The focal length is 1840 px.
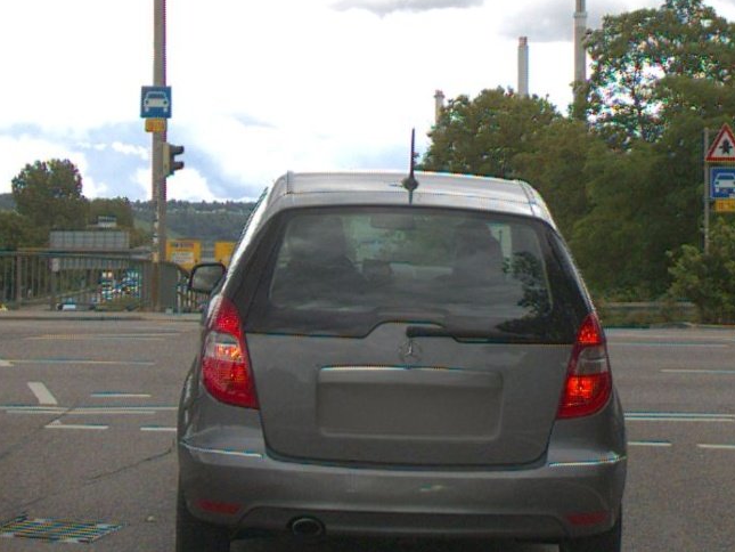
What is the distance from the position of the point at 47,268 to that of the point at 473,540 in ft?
92.3

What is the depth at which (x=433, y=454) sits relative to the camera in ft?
21.5

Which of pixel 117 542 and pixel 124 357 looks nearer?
pixel 117 542

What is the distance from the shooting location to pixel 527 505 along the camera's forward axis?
6.50 m

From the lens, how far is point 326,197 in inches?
265

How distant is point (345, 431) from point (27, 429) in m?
5.28

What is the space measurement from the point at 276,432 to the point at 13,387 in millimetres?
7843

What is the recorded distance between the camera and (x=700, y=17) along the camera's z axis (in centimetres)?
6653

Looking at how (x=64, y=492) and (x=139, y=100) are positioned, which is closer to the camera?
(x=64, y=492)

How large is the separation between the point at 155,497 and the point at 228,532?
265 cm

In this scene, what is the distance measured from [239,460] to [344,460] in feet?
1.21

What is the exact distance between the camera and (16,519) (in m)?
8.55

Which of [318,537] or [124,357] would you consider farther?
[124,357]

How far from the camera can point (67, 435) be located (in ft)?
36.7

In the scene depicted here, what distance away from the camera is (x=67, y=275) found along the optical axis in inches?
1348

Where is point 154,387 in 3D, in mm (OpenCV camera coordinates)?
(-1647, 811, 14380)

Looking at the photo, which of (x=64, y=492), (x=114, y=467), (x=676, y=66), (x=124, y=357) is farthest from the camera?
(x=676, y=66)

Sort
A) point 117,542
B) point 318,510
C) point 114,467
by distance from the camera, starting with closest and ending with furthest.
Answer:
point 318,510
point 117,542
point 114,467

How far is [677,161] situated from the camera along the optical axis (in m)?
51.6

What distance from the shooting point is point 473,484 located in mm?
6516

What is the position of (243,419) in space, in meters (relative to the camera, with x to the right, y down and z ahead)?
(-0.44, 0.49, 6.65)

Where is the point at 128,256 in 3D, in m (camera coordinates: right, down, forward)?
(-4.54, -0.36, 35.16)

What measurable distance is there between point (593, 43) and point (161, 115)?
35345 millimetres
